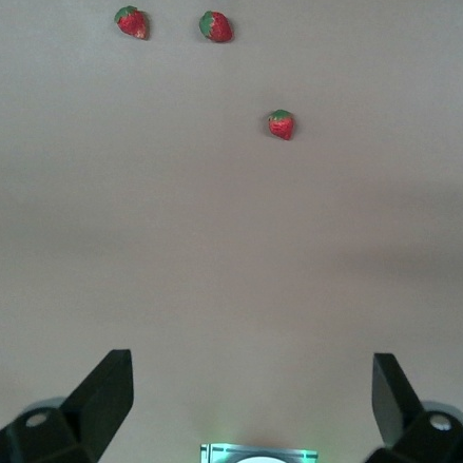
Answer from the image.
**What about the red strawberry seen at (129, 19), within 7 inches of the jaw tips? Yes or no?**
no

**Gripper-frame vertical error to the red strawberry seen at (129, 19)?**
9.6 inches up

